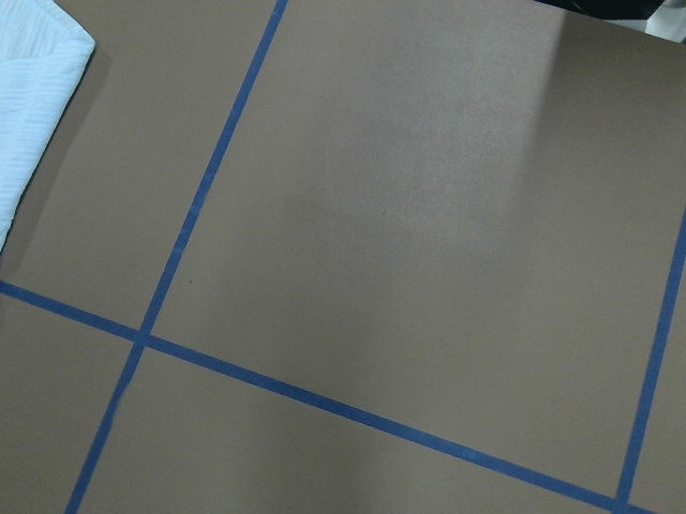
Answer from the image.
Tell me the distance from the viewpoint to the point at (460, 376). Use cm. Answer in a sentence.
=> From where the picture was taken, the point at (460, 376) is about 39.8 cm away.
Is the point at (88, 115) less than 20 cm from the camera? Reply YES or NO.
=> NO
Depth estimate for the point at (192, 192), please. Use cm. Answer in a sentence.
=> The distance from the camera to the point at (192, 192) is 43.2 cm.
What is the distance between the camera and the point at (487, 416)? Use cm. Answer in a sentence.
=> The z-distance from the camera to the point at (487, 416) is 39.2 cm.
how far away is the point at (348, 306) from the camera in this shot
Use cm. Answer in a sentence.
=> Looking through the camera, the point at (348, 306) is about 41.0 cm away.
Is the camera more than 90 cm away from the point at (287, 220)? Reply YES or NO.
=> NO
